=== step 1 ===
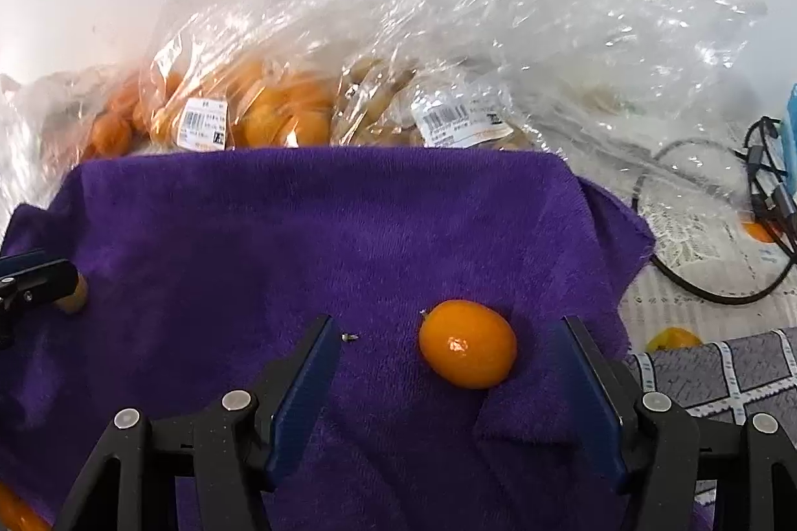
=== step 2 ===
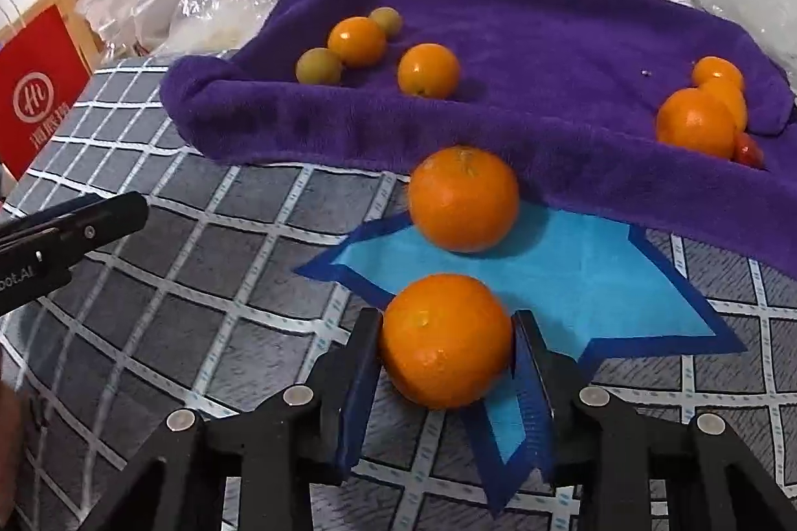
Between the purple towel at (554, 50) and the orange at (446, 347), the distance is 21 cm.
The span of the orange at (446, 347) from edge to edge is 4 cm.
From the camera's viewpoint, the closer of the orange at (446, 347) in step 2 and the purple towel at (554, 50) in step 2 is the orange.
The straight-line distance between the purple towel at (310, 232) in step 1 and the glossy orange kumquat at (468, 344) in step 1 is 11 cm.
